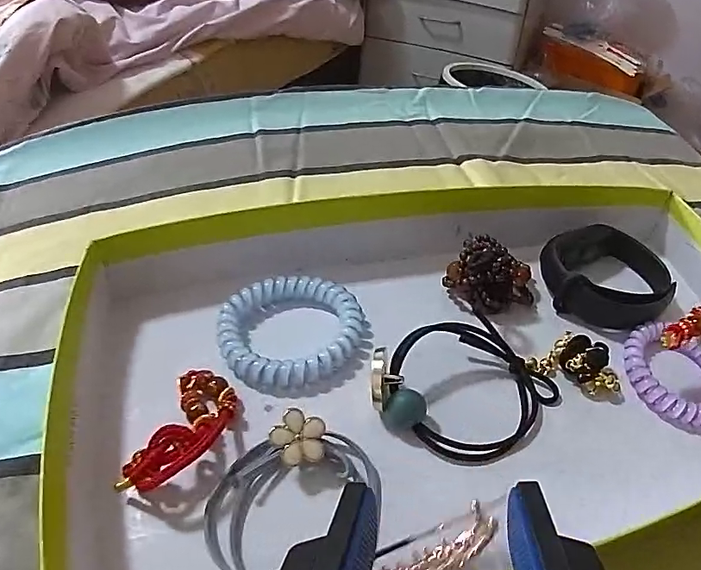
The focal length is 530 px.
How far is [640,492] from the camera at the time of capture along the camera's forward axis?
0.490 feet

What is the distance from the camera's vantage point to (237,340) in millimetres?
188

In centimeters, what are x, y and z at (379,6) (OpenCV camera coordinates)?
(4.4, -69.0, 118.3)

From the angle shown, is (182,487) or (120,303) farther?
(120,303)

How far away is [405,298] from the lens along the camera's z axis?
0.703 feet

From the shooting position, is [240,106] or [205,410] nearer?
[205,410]

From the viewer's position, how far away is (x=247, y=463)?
6.16 inches

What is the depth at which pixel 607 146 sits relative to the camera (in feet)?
1.118

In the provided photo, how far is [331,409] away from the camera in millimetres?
174

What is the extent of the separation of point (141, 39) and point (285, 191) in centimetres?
68.7

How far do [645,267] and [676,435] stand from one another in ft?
0.311

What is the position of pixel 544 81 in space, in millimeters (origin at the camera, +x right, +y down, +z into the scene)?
(488, -557, 1272)

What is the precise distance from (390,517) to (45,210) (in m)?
0.253

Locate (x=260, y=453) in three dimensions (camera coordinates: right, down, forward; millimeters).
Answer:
(-29, 51, 159)

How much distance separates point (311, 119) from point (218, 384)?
215mm

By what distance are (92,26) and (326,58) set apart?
62.3 centimetres

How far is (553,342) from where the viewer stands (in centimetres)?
19.9

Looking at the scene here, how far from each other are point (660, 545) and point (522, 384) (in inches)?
3.00

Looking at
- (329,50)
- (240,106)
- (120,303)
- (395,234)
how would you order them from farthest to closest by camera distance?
(329,50)
(240,106)
(395,234)
(120,303)

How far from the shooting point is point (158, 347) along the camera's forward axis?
0.195 m

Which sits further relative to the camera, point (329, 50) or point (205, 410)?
point (329, 50)

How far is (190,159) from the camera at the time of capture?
0.300 metres

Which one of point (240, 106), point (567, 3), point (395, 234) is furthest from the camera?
point (567, 3)
